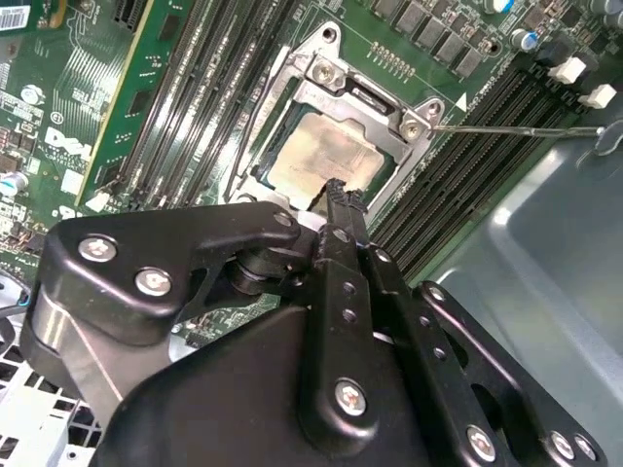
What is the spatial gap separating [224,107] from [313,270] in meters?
0.095

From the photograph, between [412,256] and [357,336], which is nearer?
[357,336]

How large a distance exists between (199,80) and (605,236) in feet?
0.568

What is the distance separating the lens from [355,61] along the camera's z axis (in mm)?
158

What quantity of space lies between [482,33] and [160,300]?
6.28 inches

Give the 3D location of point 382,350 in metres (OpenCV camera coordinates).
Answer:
(0.017, 0.027, 0.089)

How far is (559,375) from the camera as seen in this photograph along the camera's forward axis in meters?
0.140

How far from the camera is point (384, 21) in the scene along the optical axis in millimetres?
150

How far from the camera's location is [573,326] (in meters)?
0.144

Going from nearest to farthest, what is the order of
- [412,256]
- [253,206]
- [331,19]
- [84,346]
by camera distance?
[84,346], [253,206], [331,19], [412,256]

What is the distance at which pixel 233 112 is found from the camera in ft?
0.541

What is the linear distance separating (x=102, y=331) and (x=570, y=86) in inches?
7.27

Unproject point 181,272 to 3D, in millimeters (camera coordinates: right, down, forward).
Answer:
(-25, 8, 75)

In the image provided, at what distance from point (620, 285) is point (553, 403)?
0.074 meters

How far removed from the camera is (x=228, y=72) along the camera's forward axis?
6.14 inches

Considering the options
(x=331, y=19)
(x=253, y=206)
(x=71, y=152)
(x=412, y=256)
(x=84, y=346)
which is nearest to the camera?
(x=84, y=346)

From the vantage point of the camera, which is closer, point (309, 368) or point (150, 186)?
point (309, 368)

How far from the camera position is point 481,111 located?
0.564 ft

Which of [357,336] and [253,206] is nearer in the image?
[357,336]

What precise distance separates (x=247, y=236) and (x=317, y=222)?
4.1cm

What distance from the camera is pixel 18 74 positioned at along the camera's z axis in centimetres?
15.3

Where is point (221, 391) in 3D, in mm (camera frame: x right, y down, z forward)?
(-14, 25, 60)

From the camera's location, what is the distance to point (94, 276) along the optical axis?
0.210 ft
